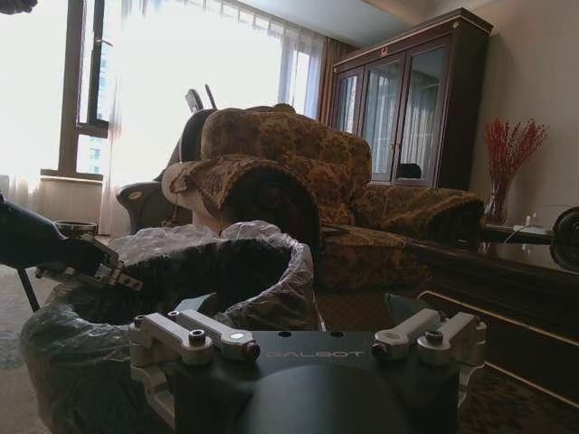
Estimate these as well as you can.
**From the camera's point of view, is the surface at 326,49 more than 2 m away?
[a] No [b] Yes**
[b]

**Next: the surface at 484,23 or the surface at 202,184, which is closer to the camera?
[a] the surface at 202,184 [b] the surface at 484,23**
[a]

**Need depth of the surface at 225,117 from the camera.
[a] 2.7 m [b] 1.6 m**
[b]

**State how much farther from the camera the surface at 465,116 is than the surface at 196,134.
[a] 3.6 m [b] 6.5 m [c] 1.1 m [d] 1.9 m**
[c]

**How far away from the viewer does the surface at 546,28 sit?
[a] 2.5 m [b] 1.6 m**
[a]

